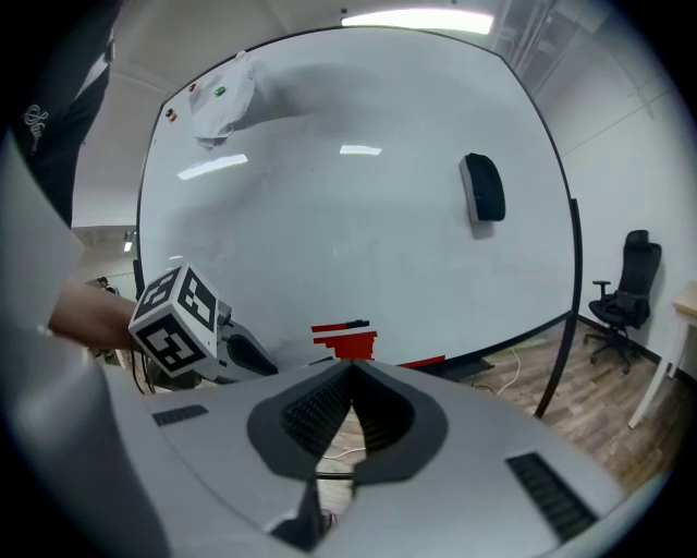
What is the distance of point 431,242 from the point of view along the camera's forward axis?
0.240m

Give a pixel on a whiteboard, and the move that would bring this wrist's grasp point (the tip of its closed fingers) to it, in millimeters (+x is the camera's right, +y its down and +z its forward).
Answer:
(358, 217), offset (18, -145, 132)

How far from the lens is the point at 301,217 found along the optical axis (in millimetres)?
240

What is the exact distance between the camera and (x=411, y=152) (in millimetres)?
223

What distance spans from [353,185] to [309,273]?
0.495 ft

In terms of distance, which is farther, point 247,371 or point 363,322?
point 363,322

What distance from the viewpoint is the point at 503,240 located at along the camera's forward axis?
9.25 inches

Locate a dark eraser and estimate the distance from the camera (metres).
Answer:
[480, 187], 0.198 metres

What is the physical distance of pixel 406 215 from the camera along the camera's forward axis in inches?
9.29

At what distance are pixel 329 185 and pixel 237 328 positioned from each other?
10.10 inches

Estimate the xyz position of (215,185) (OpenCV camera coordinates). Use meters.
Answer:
(-0.259, -0.176, 0.233)

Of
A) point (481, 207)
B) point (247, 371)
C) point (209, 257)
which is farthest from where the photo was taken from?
point (209, 257)

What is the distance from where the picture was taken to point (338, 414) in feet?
0.271

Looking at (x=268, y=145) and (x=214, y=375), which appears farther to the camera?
(x=268, y=145)

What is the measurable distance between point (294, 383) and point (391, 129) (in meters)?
0.352

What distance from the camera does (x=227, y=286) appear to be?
0.256 metres

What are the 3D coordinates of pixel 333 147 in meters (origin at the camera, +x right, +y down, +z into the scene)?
(-0.029, -0.212, 0.225)

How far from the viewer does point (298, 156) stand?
227 mm

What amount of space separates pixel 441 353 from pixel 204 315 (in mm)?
349

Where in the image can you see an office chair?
(626,289)
